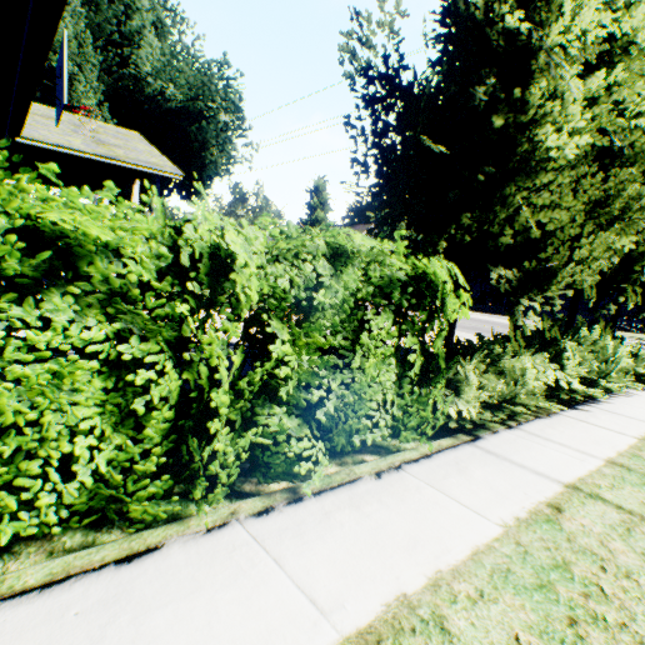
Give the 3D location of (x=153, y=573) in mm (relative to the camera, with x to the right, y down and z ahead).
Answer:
(-1013, 1505, 2326)

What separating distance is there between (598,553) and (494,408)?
9.56 ft

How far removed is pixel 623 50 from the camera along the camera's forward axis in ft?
18.9

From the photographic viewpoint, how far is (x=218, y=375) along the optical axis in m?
2.64

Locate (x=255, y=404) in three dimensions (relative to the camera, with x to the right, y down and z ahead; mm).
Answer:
(-533, 664, 3172)

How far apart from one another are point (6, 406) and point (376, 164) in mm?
4217

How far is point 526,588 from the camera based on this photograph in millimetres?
2504

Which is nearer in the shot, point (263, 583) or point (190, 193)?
point (263, 583)

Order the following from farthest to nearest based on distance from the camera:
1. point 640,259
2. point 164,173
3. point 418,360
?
point 164,173
point 640,259
point 418,360

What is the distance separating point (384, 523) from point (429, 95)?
3719 mm

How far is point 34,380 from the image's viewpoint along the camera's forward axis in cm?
207

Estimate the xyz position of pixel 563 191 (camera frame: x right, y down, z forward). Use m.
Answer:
(3.12, -1.67, 5.24)

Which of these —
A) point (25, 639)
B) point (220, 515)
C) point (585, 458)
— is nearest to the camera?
point (25, 639)

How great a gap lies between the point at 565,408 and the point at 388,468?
13.4ft

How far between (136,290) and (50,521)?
1313mm

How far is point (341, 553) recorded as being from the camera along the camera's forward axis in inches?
105

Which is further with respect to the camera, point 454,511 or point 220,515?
point 454,511

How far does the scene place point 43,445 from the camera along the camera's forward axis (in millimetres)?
2202

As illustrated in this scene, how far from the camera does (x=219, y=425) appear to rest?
8.79 feet

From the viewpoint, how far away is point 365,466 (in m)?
3.93

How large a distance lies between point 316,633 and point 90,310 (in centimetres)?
216

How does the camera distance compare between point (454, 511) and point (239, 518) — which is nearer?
point (239, 518)

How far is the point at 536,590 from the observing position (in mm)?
2491
